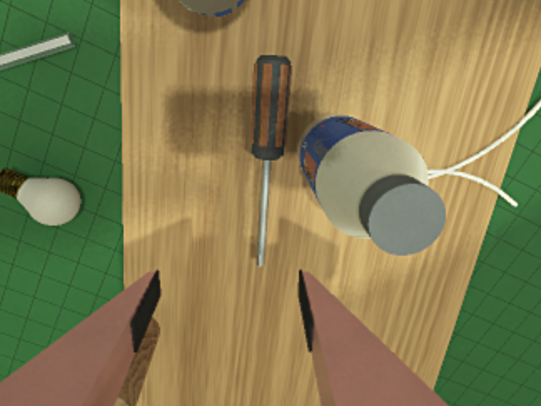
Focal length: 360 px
<question>dist the screwdriver @ x=269, y=127 to the bottle @ x=371, y=184, in m? Answer in JSON.</question>
<answer>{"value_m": 0.095}</answer>
<question>In this picture, how far from the camera is the point at x=254, y=355, in m? Answer in JSON.</question>
<answer>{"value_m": 0.317}</answer>
<question>depth from camera for the point at x=448, y=15
I need it in m. Answer in JSON.</question>
<answer>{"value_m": 0.230}</answer>
<question>Range to the screwdriver @ x=269, y=127, in m? Answer in JSON.</question>
<answer>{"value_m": 0.226}</answer>
<question>Which one is closer up, the bottle @ x=371, y=184 or the bulb @ x=40, y=196? Answer in JSON.</question>
<answer>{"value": "bottle"}</answer>
<question>Can you tell how far the point at x=388, y=121 is from the camera, in m? Answer in JSON.</question>
<answer>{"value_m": 0.252}</answer>
